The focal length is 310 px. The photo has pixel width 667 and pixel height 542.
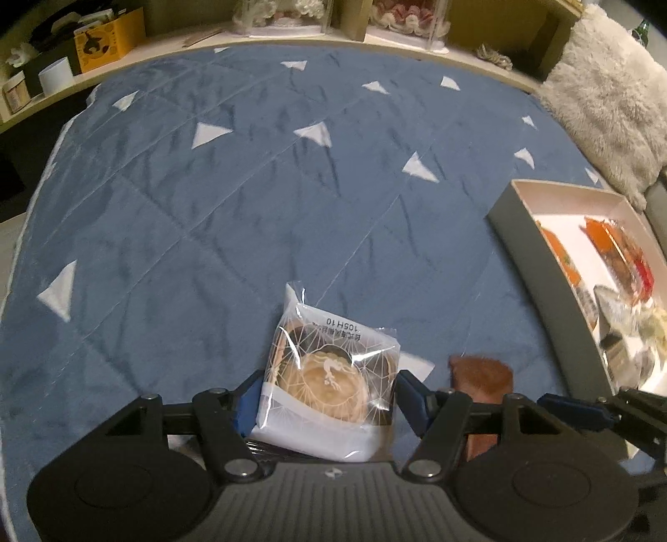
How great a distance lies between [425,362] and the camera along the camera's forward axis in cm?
19.3

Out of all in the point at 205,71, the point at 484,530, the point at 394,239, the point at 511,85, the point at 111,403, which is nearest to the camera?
the point at 484,530

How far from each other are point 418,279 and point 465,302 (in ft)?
0.14

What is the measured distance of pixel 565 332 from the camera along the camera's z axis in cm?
20.4

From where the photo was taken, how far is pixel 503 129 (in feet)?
1.15

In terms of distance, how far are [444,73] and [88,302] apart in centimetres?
56.6

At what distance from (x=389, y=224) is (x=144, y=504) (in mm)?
231

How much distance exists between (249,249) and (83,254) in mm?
125

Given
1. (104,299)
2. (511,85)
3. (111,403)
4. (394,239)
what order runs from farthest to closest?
(511,85) → (394,239) → (104,299) → (111,403)

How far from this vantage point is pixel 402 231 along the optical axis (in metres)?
0.23

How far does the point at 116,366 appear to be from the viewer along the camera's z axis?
5.77 inches

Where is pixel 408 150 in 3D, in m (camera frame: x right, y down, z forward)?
(0.076, -0.153, 0.277)

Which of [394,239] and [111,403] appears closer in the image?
[111,403]

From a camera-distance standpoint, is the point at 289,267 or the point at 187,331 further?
the point at 289,267

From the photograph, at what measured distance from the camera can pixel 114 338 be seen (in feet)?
0.50

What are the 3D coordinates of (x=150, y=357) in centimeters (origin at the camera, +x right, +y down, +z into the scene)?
(-10.5, 3.1, 15.6)

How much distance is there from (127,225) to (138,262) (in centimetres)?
3.6

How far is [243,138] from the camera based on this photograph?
23.9 cm

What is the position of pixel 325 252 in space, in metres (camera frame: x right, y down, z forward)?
(-0.005, -0.035, 0.211)

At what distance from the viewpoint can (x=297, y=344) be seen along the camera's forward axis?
0.449 ft

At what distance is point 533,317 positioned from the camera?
0.753 feet

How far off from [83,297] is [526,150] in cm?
52.3
